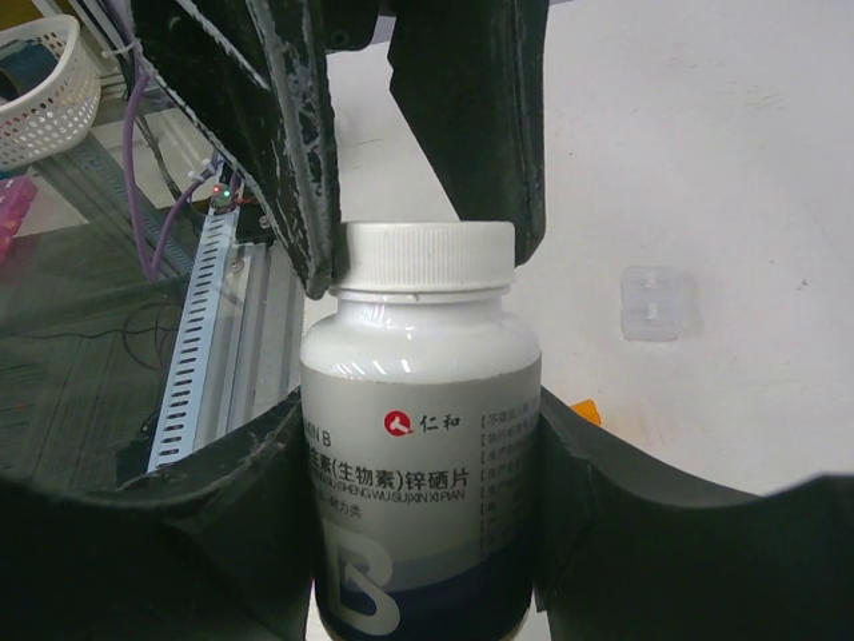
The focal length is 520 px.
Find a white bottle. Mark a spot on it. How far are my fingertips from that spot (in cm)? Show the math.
Where the fingertips would meet: pixel (424, 385), depth ≈ 14.9 cm
White bottle: pixel (420, 441), depth ≈ 9.1 cm
Ahead = object depth - fingertip depth = 9.1 - 14.9 = -5.8 cm
Right of the fingertips ≈ 0.0 cm
Down from the fingertips ≈ 0.3 cm
Straight-line distance = √(ahead² + right² + down²) = √((-5.8)² + 0.0² + 0.3²) = 5.8 cm
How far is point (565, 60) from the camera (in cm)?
60.8
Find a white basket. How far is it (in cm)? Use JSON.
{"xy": [47, 94], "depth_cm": 63.9}
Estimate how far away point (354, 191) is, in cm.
55.0
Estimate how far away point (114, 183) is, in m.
0.66
